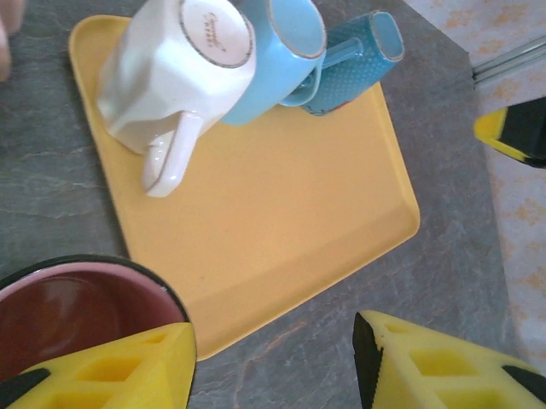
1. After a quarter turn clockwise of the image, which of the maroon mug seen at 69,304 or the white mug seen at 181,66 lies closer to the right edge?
the white mug
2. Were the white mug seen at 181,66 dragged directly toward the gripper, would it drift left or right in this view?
right
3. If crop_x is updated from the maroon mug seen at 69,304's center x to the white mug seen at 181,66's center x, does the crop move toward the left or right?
right
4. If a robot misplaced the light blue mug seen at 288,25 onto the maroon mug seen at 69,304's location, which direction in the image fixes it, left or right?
right
